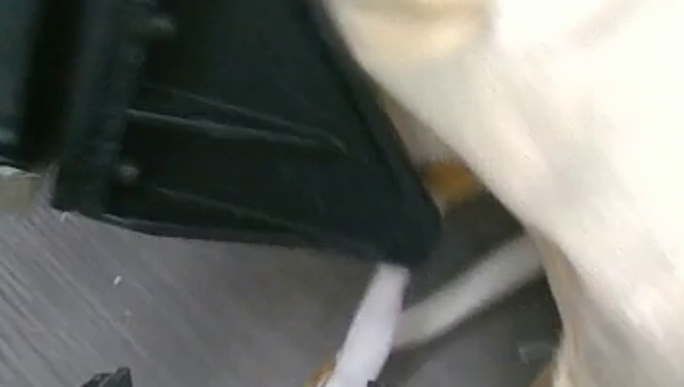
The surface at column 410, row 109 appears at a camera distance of 163 mm.
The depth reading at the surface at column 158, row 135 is 172 mm.
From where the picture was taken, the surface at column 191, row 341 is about 284 mm away.
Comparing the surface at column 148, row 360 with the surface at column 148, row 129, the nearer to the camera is the surface at column 148, row 129.
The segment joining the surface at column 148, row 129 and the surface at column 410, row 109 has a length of 52 mm.
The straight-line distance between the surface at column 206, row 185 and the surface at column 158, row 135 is 15 mm.
